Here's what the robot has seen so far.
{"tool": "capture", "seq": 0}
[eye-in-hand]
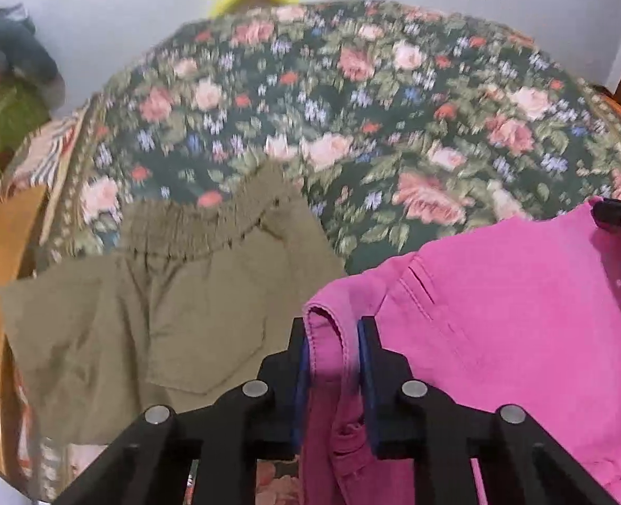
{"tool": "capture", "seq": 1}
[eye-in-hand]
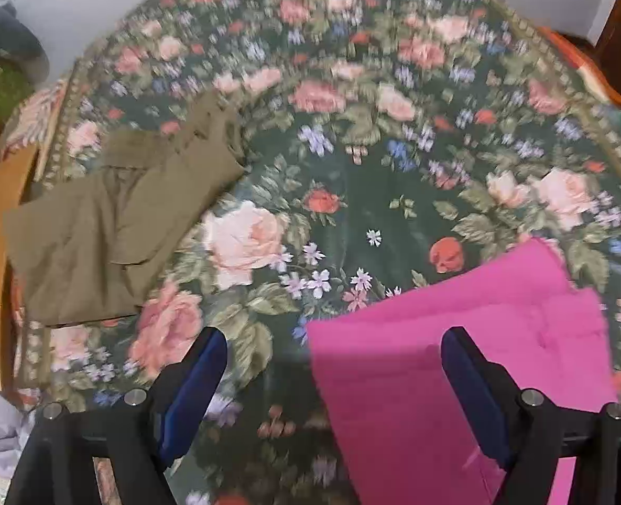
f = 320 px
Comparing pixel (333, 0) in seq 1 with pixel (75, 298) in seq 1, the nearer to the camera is pixel (75, 298) in seq 1.
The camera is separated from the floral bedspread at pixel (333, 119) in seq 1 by 9.0 in.
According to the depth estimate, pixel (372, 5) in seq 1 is 13.9 in from the camera.
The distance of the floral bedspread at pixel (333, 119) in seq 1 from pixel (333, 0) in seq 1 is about 11.9 in.
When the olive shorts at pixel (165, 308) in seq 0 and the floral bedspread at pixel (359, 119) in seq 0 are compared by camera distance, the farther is the floral bedspread.
